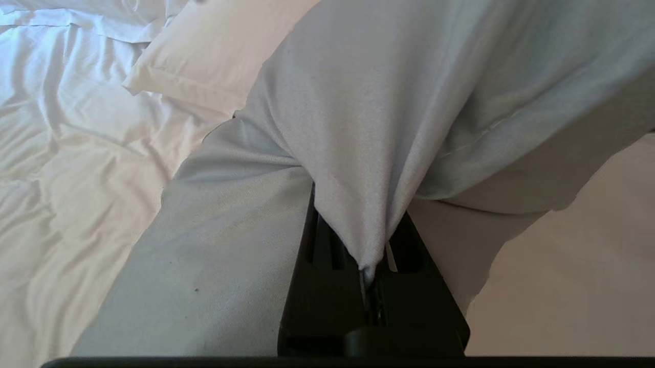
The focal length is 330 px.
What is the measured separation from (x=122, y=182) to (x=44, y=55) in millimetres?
433

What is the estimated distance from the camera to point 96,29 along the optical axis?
74.7 centimetres

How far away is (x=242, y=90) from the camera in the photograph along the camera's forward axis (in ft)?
1.788

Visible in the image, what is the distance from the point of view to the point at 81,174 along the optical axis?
57.9cm

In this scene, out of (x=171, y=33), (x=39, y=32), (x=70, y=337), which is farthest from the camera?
(x=39, y=32)

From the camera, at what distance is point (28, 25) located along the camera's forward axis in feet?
2.574

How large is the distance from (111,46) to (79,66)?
7.9cm

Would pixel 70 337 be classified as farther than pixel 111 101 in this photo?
No

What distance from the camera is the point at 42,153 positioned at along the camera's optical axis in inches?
23.93

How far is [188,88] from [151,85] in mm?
74

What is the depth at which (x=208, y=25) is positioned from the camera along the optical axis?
0.531 m

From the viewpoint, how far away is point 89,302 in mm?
469

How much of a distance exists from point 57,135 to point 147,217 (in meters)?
0.284

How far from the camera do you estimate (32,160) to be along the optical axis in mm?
600

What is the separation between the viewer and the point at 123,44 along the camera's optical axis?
2.422 ft

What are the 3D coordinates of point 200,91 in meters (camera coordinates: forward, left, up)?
(0.575, 0.220, 0.163)

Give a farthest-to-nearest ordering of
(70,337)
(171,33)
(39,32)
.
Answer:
1. (39,32)
2. (171,33)
3. (70,337)

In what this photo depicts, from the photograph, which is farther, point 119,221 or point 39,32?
point 39,32

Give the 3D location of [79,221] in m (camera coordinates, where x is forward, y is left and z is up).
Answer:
(0.535, 0.403, -0.058)

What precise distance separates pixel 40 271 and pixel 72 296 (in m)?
0.075

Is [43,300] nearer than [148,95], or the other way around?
[43,300]

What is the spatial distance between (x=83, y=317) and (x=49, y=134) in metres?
0.379

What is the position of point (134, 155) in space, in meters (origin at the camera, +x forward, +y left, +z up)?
(0.593, 0.347, 0.053)
